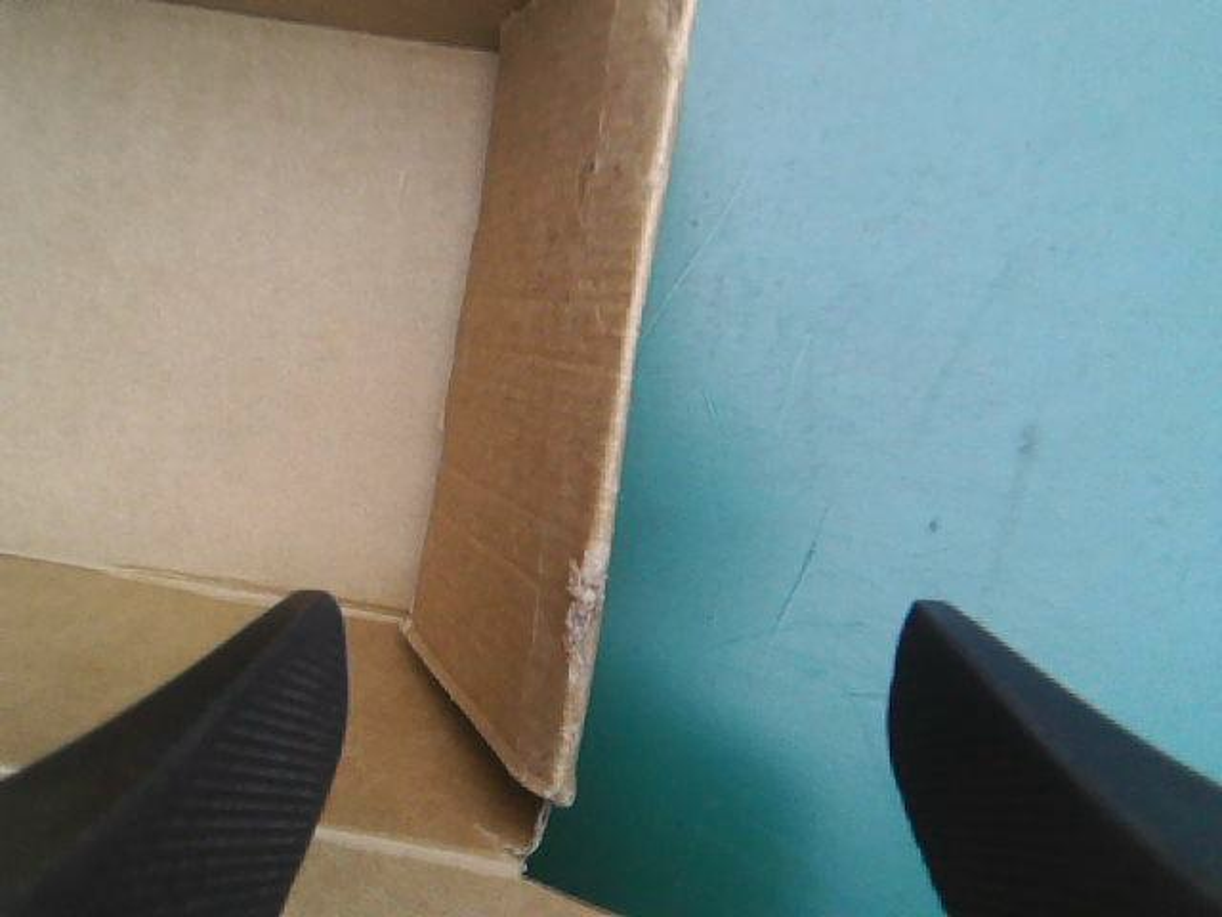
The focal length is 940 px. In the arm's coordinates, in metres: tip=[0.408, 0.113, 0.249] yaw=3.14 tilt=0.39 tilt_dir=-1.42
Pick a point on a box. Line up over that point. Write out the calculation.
Box: at (329, 247)
Spot straight below the gripper: (644, 535)
Error right in the image ≈ -0.096 m
Error up in the image ≈ 0.085 m
Image right, in the arm's axes = (cos(yaw), sin(yaw)) = (cos(3.14), sin(3.14)) = (-1.000, 0.002)
Image up, in the arm's axes = (-sin(yaw), cos(yaw)) = (-0.002, -1.000)
Move = error right × image right + error up × image up = -0.096 × (-1.000, 0.002) + 0.085 × (-0.002, -1.000) = (0.096, -0.085) m
Target = tip + move = (0.408, 0.113) + (0.096, -0.085) = (0.504, 0.028) m
Distance to move = √(0.096² + (-0.085)²) = 0.128 m
Lined up already (within 0.02 m)? 0.128 ≥ 0.02, so no
